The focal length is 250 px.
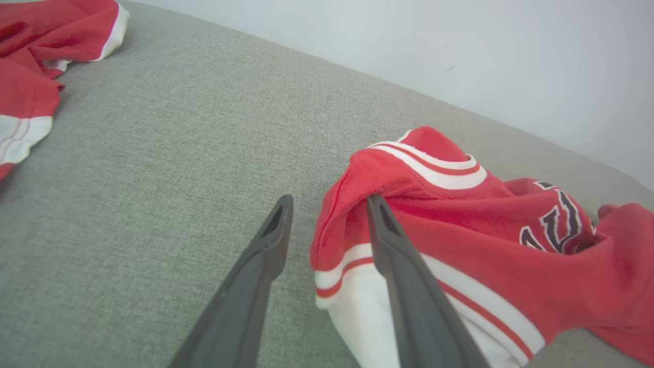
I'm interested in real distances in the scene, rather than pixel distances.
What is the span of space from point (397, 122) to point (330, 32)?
1.001ft

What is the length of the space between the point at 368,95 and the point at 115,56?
255 millimetres

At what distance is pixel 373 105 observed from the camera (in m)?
0.282

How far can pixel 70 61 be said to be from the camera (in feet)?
0.644

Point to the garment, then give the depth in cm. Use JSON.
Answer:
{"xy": [511, 256], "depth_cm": 12.5}

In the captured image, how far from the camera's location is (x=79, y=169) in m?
0.149

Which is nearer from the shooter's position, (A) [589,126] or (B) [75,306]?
(B) [75,306]

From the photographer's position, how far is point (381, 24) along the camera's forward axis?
1.459 ft

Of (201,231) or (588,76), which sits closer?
(201,231)

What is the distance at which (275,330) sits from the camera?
0.430 ft

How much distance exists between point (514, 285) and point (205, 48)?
0.339 metres

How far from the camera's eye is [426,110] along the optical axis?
1.044 feet

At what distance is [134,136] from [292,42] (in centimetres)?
40.5

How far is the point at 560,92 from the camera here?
497mm

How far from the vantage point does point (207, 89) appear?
0.722 ft

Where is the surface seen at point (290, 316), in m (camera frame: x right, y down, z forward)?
(-0.020, 0.067, 0.136)

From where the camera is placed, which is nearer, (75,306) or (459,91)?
(75,306)

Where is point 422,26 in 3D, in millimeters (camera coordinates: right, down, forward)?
(173, -308, 440)
